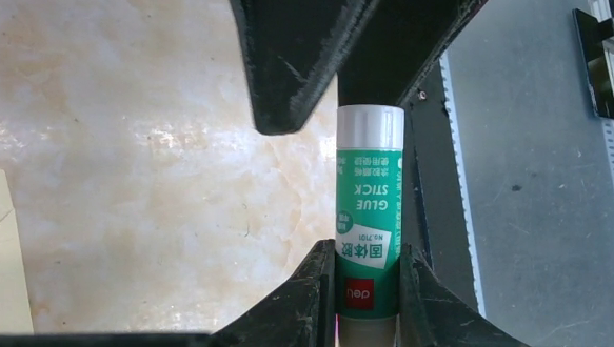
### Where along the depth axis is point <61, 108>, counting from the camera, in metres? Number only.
0.258

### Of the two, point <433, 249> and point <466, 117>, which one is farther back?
point <466, 117>

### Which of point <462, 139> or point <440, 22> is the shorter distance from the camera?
point <440, 22>

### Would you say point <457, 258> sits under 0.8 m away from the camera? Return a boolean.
true

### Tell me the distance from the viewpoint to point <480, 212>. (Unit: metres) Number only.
0.425

